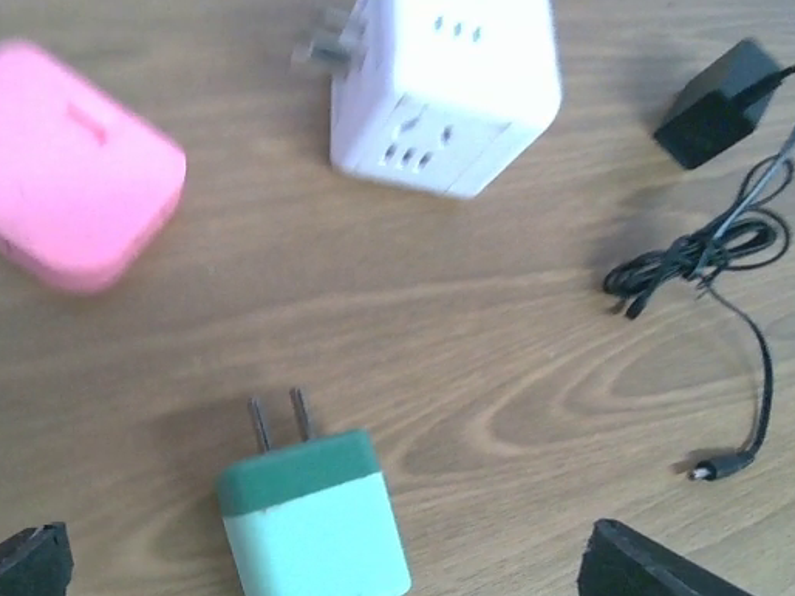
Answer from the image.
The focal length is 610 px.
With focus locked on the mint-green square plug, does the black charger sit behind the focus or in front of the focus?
behind the focus
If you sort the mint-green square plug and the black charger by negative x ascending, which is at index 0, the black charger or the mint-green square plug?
the black charger
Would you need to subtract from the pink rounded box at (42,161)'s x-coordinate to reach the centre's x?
no
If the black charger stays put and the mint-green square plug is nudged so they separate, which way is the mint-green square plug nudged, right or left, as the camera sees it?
left
